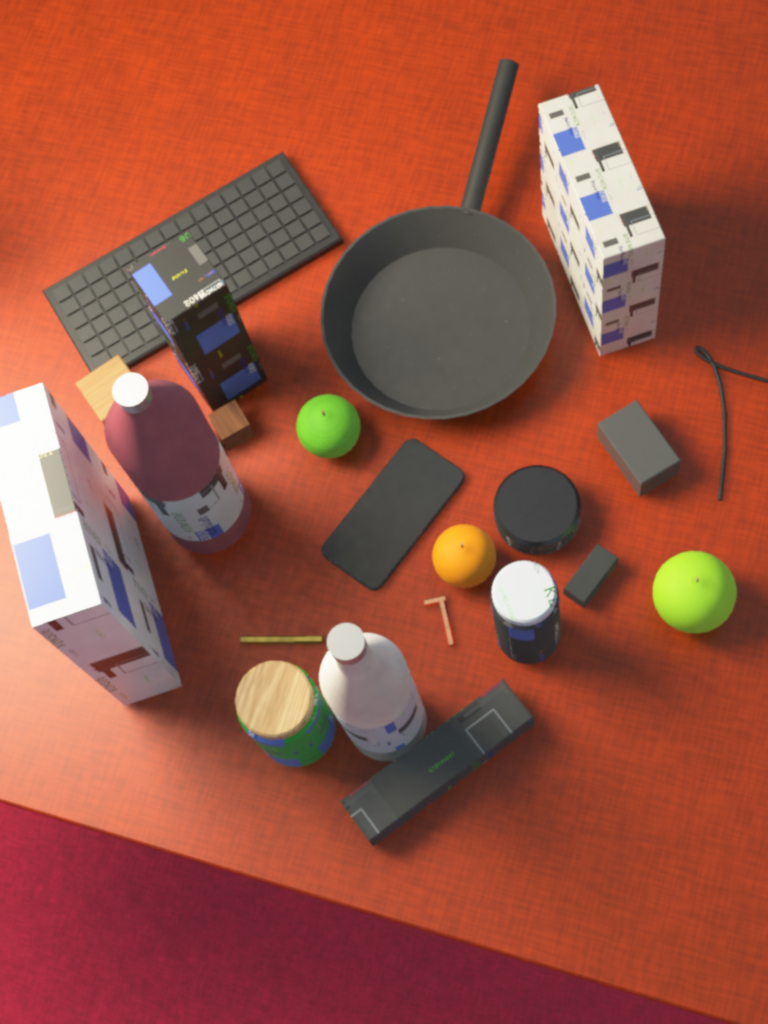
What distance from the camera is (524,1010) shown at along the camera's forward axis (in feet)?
7.616

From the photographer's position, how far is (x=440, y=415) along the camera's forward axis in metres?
1.618

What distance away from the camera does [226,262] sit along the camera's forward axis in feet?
5.676

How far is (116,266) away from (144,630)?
0.454 meters

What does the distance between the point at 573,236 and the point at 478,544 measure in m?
0.314

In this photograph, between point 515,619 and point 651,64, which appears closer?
point 515,619

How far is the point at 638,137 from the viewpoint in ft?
5.724

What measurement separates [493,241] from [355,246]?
0.471 feet

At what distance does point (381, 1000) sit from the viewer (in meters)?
2.348

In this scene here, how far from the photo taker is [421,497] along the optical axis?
1.627m

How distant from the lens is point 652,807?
4.953ft

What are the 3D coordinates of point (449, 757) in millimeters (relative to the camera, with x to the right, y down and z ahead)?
(61, 227, 1508)

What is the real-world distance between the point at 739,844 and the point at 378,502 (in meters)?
0.476

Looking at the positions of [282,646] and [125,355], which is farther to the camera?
[125,355]

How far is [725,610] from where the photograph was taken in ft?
4.955

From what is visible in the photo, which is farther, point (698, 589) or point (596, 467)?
point (596, 467)

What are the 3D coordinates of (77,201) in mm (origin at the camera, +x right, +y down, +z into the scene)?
(-337, -342, 1795)
